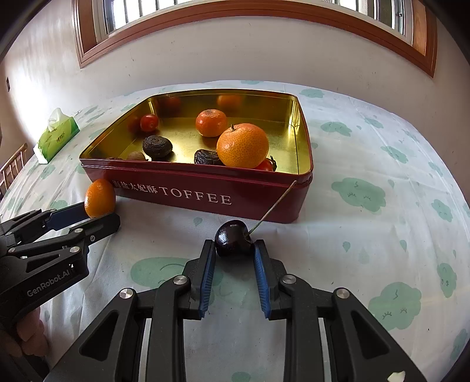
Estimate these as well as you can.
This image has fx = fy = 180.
(1) If the small red tomato at (149,122) slid into the orange at (243,145), which way would the orange at (243,145) get knocked from the camera's view, right or left?
[a] right [b] left
Solution: [a]
(2) Starting above the dark cherry at (232,241), does the gripper need to move right in the image to reach the small red tomato at (149,122)?
[a] yes [b] no
Solution: [b]
